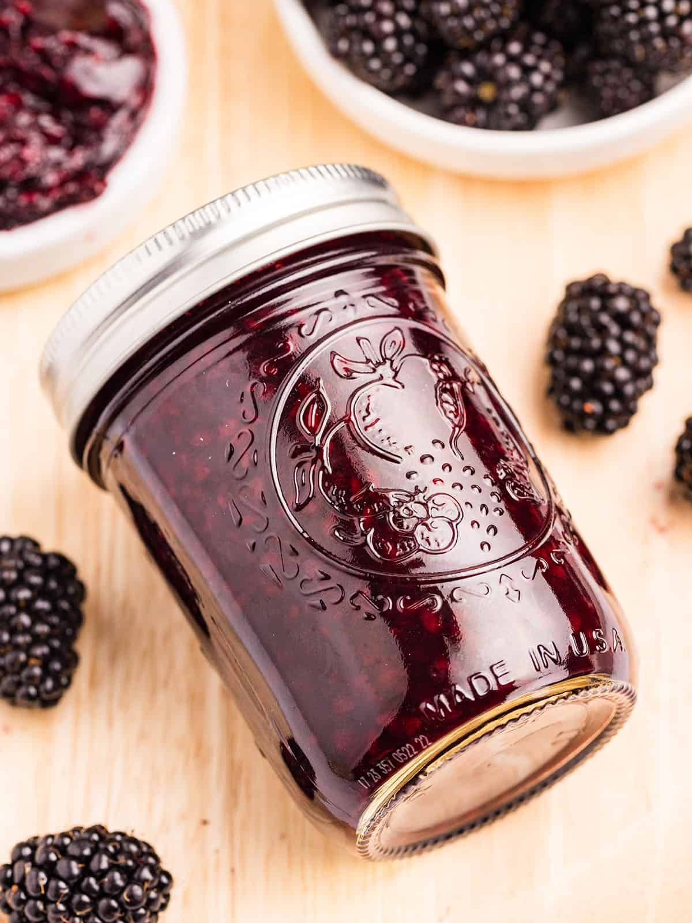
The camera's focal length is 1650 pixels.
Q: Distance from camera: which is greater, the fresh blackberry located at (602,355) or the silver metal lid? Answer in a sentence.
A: Of the two, the fresh blackberry located at (602,355) and the silver metal lid, the farther is the fresh blackberry.
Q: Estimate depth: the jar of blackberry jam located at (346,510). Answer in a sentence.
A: From the viewpoint of this photo, the jar of blackberry jam located at (346,510) is 27.0 centimeters away.
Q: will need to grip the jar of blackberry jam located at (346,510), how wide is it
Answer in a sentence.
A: Side to side, the width of the jar of blackberry jam located at (346,510) is about 6.4 centimeters.
